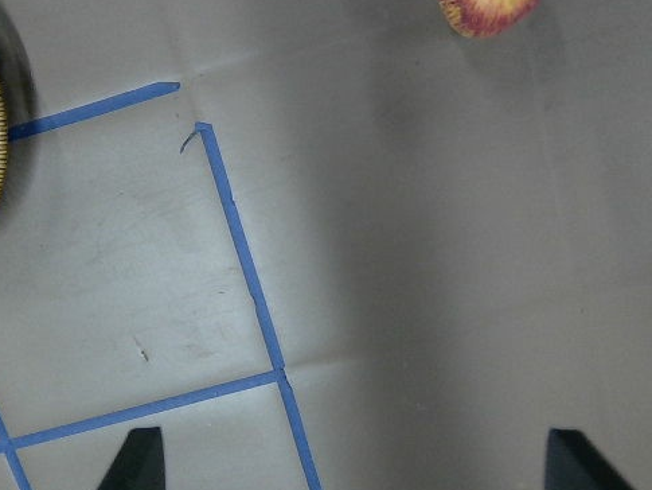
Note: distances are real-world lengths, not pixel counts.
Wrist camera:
How far do you reckon point (491,38) is from point (549,179)?
Best guess: 4.4 inches.
Is the camera more than 10 inches away from point (628,128)?
yes
Between point (20,431) and point (412,470), what's the distance?
Approximately 12.6 inches.
What is the distance between the camera and point (491,38)?
The camera is 17.6 inches from point (491,38).
